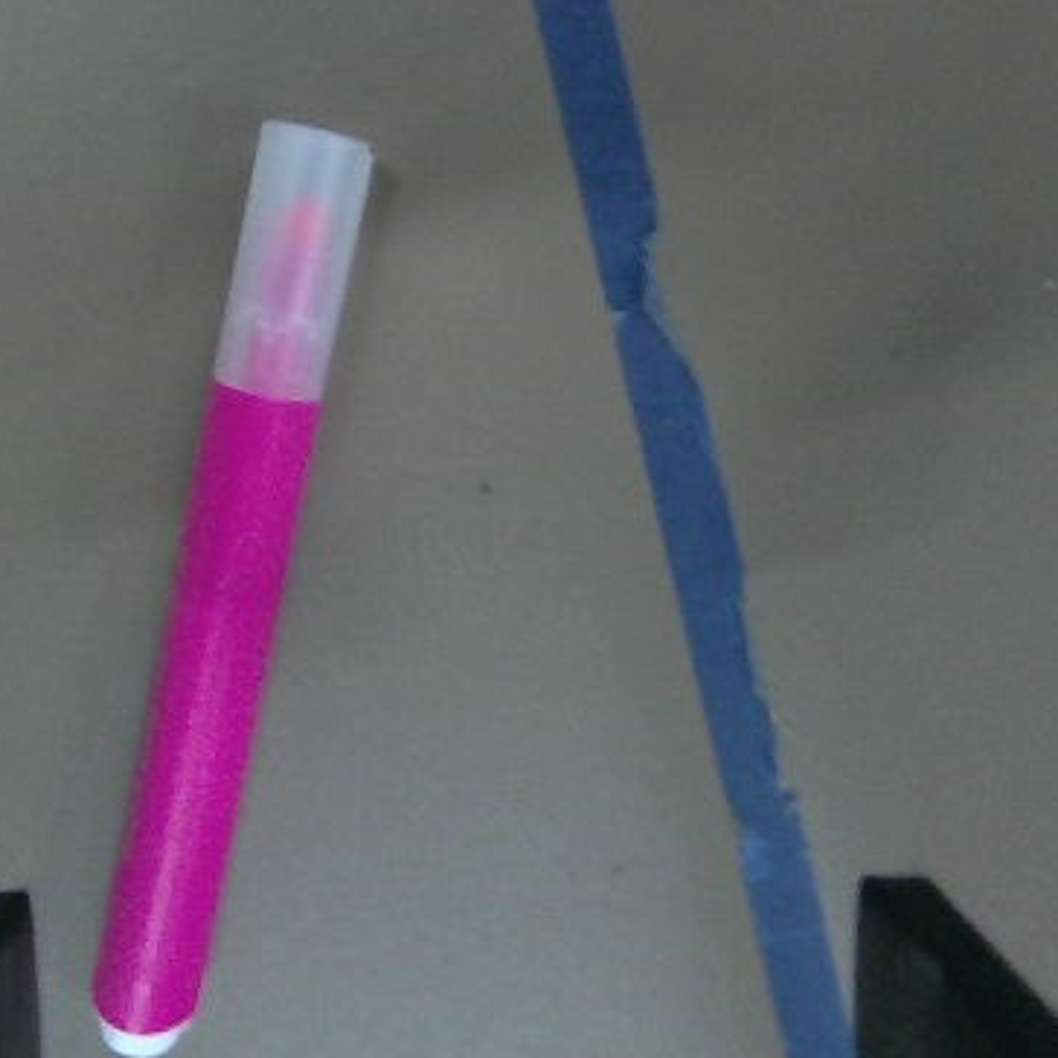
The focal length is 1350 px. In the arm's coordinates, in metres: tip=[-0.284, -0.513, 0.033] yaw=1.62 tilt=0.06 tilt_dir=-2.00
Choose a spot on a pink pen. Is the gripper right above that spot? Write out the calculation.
Pink pen: at (309, 190)
Spot straight below the gripper: (433, 811)
Offset right in the image ≈ -0.015 m
Offset up in the image ≈ 0.087 m
Image right, in the arm's axes = (cos(yaw), sin(yaw)) = (cos(1.62), sin(1.62)) = (-0.049, 0.999)
Image up, in the arm's axes = (-sin(yaw), cos(yaw)) = (-0.999, -0.049)
Move = offset right × image right + offset up × image up = -0.015 × (-0.049, 0.999) + 0.087 × (-0.999, -0.049) = (-0.086, -0.019) m
Target = tip + move = (-0.284, -0.513) + (-0.086, -0.019) = (-0.370, -0.532) m
Length of the move = √((-0.086)² + (-0.019)²) = 0.088 m
Lined up (within 0.02 m)? 0.088 ≥ 0.02, so no
